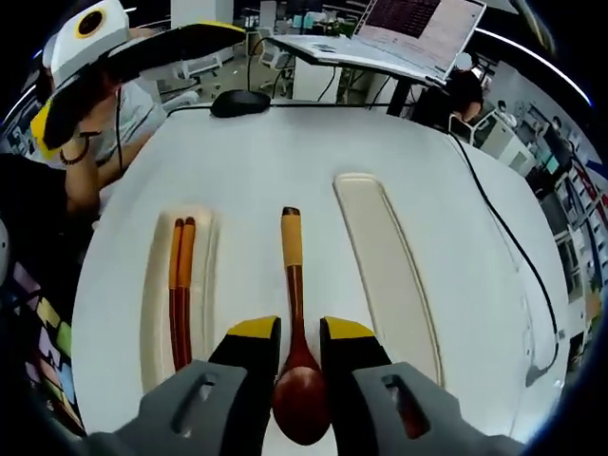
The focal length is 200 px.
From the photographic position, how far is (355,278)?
0.151 m

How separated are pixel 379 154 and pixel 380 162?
20 millimetres

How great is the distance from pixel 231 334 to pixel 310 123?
0.283m

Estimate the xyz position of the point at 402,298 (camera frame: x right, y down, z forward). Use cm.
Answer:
(8.3, 5.9, 14.3)

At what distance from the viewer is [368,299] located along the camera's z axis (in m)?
0.142

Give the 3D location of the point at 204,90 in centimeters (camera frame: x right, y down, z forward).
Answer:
(-124.0, -176.4, 190.9)

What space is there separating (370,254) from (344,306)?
0.052 m

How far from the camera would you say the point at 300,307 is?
131mm

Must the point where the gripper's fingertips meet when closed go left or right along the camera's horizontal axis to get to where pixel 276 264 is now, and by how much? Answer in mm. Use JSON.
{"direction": "left", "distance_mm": 30}

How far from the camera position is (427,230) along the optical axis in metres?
0.184

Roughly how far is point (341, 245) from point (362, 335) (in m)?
0.093

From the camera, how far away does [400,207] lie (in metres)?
0.197

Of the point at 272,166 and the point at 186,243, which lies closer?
the point at 186,243

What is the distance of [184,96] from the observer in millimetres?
601

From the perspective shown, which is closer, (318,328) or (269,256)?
(318,328)

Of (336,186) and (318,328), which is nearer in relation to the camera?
(318,328)

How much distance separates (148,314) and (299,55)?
0.333m

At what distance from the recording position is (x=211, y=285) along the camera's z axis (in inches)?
5.34

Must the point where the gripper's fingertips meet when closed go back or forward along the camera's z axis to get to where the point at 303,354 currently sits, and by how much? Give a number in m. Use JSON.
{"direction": "back", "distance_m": 0.019}

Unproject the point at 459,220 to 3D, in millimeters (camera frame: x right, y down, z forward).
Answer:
(203, -9, 199)

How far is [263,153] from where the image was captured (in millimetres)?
221

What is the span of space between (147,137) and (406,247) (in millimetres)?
650

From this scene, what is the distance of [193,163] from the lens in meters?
0.206

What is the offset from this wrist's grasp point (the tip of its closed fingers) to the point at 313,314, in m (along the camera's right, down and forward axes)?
(-0.002, 0.007, 0.006)

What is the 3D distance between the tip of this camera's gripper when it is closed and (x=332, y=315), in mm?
15
